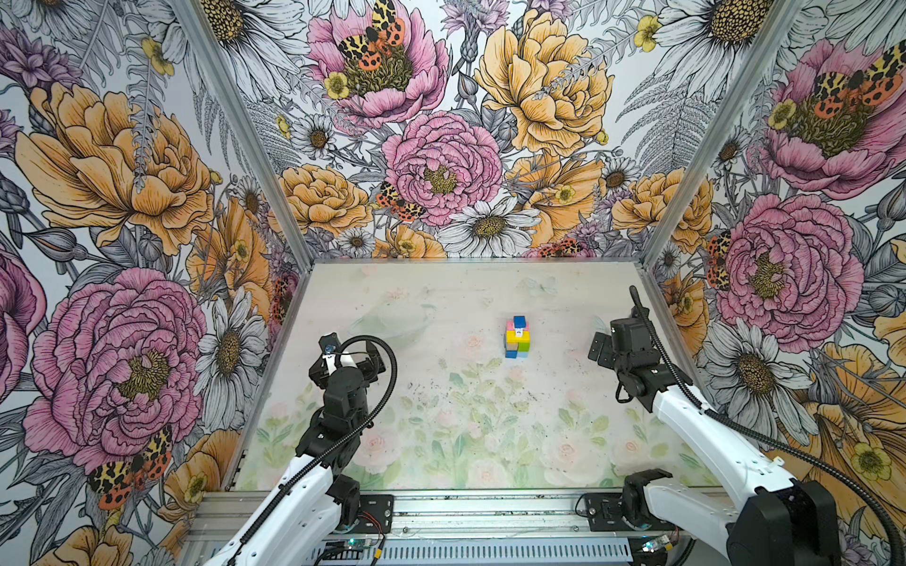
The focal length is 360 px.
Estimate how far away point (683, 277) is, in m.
1.089
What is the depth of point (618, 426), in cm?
87.8
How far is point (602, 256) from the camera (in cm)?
128.6
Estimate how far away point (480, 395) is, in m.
0.930
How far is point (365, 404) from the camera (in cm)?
67.1
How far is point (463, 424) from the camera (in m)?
0.885
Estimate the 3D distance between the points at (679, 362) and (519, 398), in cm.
48.3
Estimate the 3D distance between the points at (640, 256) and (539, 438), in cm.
77.6
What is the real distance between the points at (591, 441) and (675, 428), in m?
0.345
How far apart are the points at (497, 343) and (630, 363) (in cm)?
44.1
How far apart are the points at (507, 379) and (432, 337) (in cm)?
25.2
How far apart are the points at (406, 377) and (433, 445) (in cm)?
19.8
